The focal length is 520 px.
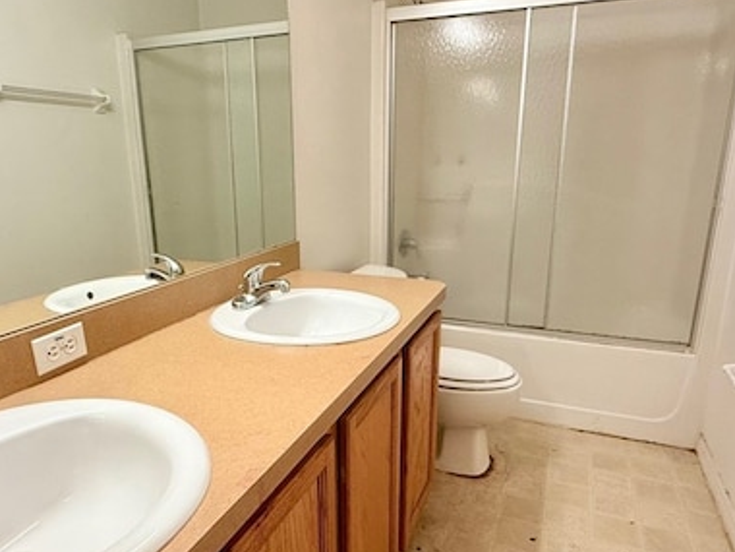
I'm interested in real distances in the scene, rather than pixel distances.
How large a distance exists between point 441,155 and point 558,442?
1473 mm

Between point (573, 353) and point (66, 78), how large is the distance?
2.20 meters

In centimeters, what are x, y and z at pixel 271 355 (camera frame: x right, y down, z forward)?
(-20, 17, 107)

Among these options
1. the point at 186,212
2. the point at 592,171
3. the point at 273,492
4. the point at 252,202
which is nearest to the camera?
the point at 273,492

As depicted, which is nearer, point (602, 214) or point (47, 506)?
point (47, 506)

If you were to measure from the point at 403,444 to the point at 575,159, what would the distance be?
1707 millimetres

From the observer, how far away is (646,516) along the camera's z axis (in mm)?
1861

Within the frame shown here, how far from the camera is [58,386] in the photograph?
0.91 metres

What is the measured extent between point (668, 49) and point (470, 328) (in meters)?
1.46

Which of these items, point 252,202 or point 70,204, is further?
point 252,202

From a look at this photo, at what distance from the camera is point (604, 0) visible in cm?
221

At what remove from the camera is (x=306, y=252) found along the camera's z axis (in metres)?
1.94

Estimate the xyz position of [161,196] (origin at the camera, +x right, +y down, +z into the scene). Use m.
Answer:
(-0.51, -0.19, 1.27)

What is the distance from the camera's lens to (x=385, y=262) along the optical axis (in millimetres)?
2685

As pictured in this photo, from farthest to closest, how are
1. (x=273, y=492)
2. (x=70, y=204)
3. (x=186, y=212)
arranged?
(x=186, y=212) > (x=70, y=204) > (x=273, y=492)

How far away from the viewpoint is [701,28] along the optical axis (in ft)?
7.41

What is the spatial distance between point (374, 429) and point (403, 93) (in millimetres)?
1885

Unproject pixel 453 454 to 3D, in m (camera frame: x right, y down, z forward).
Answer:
(0.33, 0.71, 2.06)

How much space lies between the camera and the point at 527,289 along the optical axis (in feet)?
8.51

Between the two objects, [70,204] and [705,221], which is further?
[705,221]

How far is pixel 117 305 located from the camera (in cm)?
110

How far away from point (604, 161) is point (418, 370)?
5.30 ft

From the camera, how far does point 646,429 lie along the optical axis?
7.72ft
